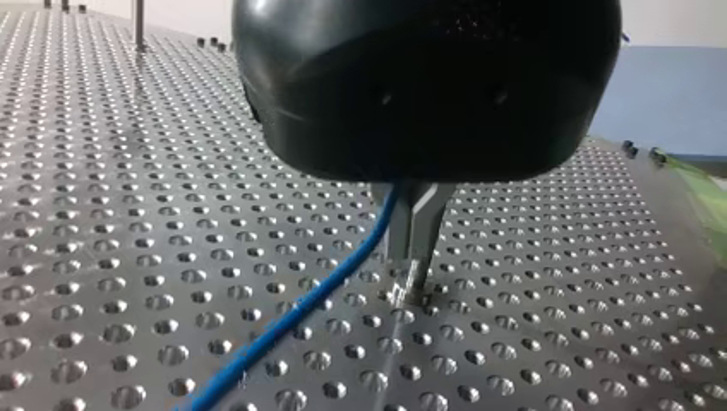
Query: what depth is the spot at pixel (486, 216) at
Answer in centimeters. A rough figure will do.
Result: 31 centimeters
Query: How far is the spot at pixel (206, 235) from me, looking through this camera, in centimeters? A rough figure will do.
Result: 23 centimeters
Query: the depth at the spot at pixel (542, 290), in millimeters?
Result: 243 millimeters
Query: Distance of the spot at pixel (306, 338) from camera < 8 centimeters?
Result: no
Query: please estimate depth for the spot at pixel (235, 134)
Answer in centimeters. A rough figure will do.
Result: 37 centimeters
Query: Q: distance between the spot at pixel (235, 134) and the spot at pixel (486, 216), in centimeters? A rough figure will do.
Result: 18 centimeters
